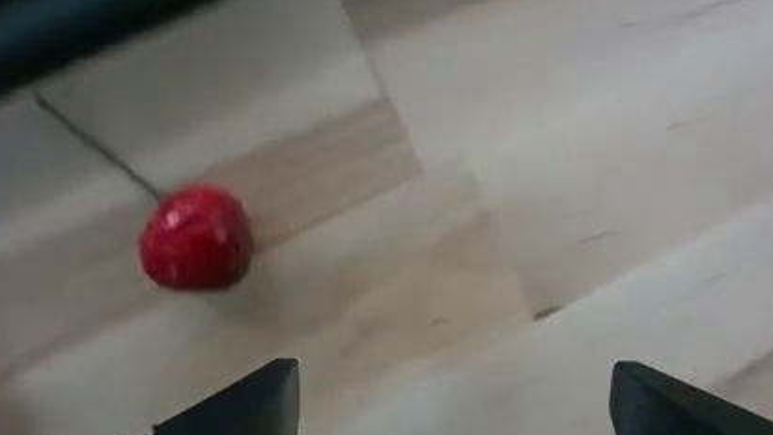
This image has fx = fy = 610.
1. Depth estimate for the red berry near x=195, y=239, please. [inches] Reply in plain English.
The range from the camera to the red berry near x=195, y=239 is 4.6 inches.
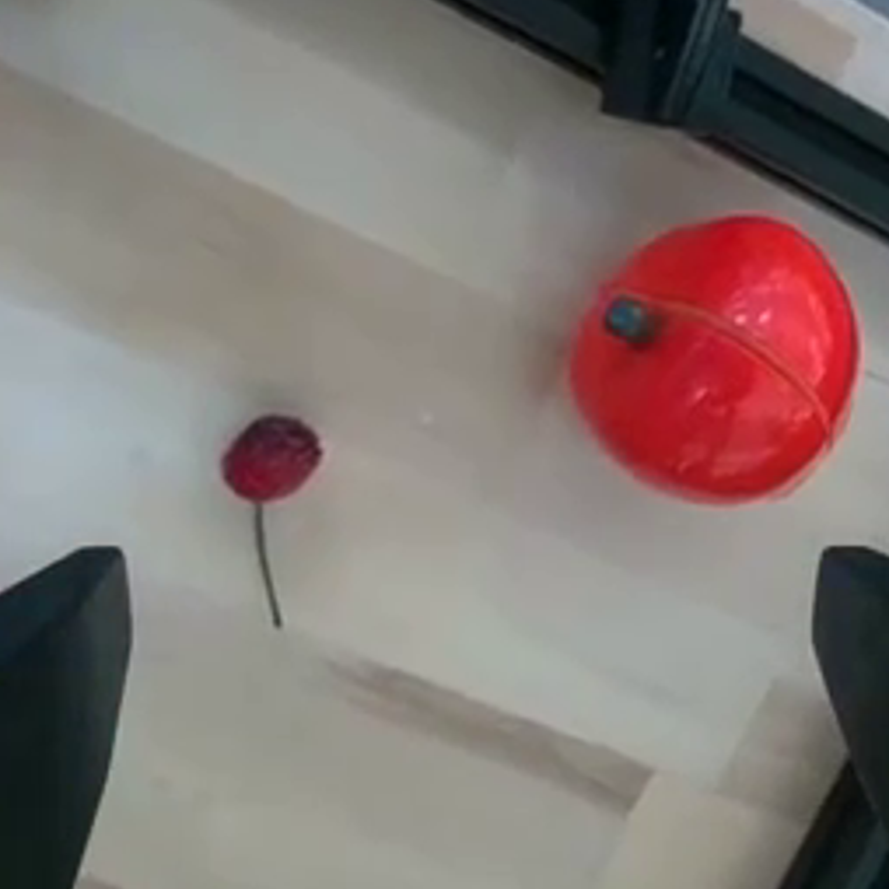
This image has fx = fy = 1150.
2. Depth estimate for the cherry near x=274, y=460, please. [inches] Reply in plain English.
The range from the camera to the cherry near x=274, y=460 is 9.4 inches.
